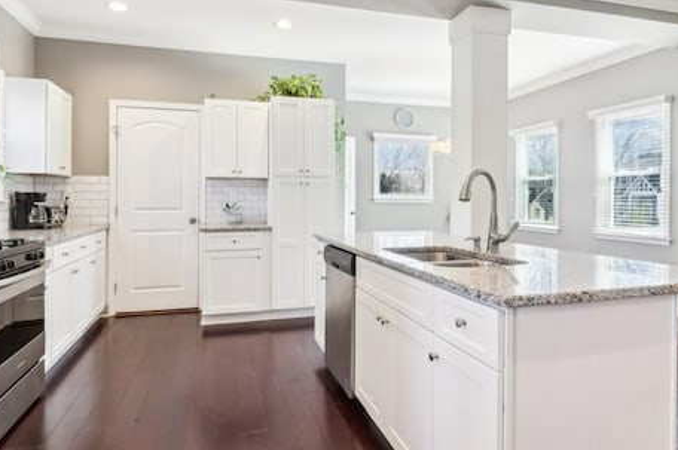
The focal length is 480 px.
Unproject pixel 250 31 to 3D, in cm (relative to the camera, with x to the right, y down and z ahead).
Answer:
(-84, -186, 459)

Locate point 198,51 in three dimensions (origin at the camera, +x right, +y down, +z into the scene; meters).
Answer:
(-1.48, -1.84, 5.08)

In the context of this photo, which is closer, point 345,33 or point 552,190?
point 345,33

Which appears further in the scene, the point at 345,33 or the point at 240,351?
the point at 345,33

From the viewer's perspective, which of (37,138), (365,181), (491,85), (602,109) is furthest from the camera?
(365,181)

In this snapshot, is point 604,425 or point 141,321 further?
point 141,321

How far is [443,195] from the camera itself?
8.05 m

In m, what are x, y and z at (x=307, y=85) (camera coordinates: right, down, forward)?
(-0.31, -1.41, 4.77)

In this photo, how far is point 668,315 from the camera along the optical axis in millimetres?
1493

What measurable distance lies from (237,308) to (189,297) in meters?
0.79

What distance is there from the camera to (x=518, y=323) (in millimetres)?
1340

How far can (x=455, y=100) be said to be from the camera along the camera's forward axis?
11.7 feet

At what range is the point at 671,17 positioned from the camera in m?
3.64

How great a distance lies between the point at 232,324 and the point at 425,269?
314 centimetres

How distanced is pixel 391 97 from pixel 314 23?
11.1ft

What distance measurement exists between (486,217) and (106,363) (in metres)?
2.94

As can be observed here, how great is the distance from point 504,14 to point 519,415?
2951mm

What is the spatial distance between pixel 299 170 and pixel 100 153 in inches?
78.9

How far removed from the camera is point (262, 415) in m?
2.68

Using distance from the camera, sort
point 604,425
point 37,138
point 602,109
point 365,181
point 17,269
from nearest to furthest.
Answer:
1. point 604,425
2. point 17,269
3. point 37,138
4. point 602,109
5. point 365,181

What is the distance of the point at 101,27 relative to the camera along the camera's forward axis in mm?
4579

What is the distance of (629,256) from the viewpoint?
5.11 metres

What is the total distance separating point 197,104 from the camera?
16.5 ft
